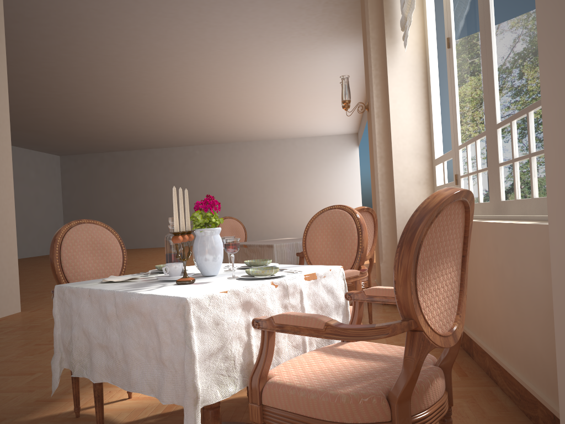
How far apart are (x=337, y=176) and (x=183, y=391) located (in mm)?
17943

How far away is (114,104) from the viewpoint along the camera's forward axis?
12318mm

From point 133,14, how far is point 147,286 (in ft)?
22.0

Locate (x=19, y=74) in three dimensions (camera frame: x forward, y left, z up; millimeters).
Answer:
(9594, 5156, 2816)

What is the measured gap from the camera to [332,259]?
2521 mm

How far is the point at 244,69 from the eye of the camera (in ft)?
33.2

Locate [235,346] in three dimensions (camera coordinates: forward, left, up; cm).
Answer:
(144, 14, -38)

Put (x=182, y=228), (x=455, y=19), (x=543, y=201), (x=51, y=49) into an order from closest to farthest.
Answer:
(x=182, y=228) → (x=543, y=201) → (x=455, y=19) → (x=51, y=49)

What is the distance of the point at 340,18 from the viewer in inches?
307

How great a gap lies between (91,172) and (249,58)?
12.9 meters

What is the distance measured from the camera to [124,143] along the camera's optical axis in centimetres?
1811

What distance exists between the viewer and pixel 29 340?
157 inches

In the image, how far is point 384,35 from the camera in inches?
178

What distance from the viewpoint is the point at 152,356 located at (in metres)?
1.43

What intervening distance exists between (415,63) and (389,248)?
1.71 meters

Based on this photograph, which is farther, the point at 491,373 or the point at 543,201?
the point at 491,373

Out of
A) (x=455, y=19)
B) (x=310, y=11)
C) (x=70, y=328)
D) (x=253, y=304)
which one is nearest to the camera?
(x=253, y=304)

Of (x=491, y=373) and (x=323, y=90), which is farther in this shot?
(x=323, y=90)

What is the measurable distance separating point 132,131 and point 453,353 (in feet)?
51.9

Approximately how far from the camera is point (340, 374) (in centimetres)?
136

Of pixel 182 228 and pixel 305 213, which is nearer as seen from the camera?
pixel 182 228

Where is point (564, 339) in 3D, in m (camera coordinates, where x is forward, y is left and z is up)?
(0.85, -0.49, -0.21)

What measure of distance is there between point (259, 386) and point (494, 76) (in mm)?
2137
